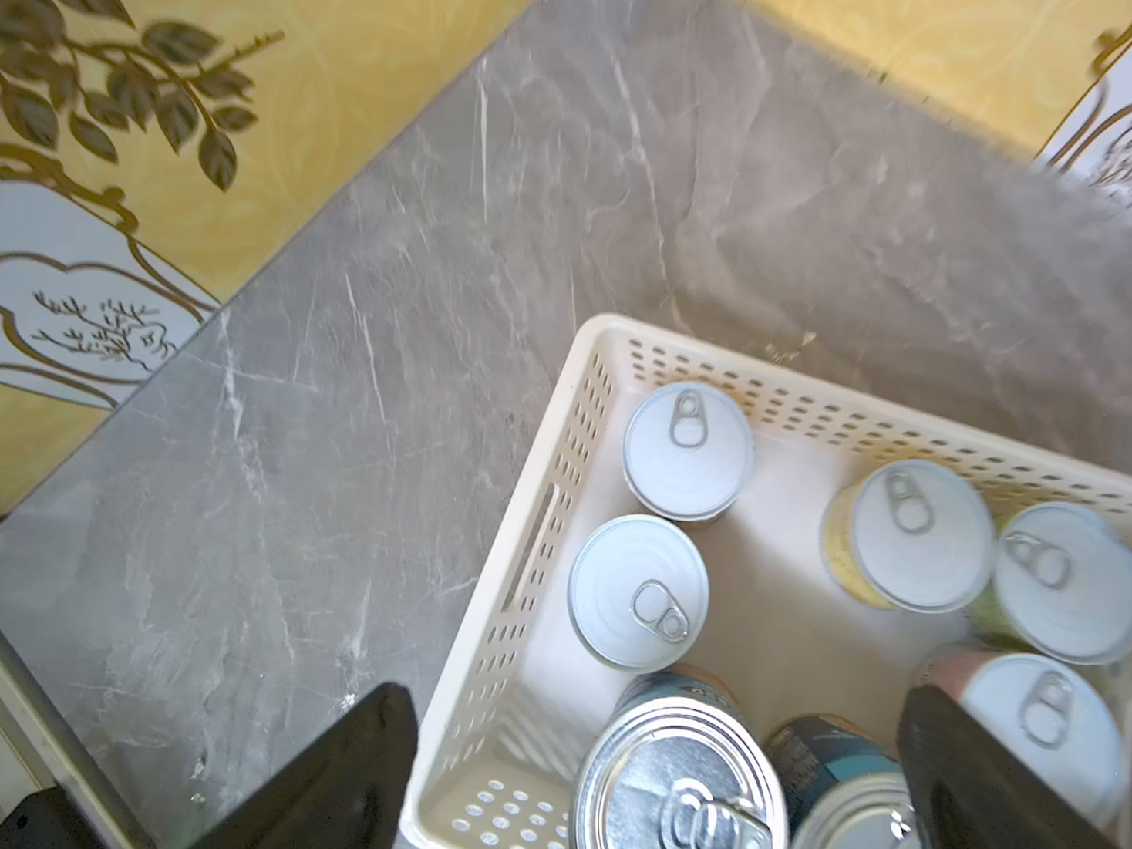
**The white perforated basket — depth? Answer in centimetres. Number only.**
31.5

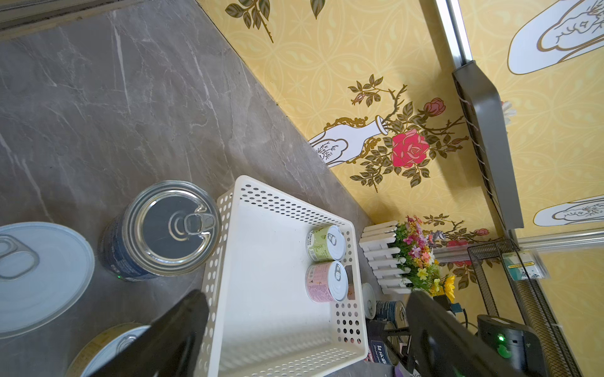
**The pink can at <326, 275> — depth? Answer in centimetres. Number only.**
43.6

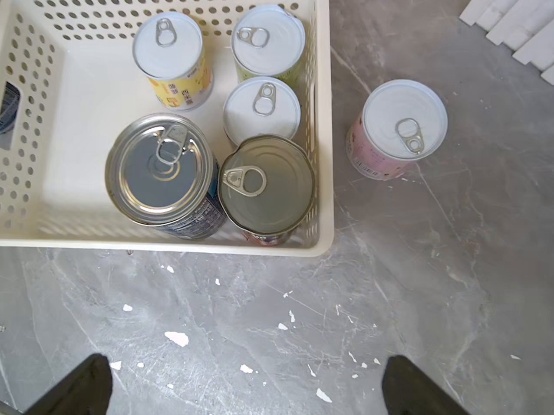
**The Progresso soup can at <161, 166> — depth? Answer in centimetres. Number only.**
23.1

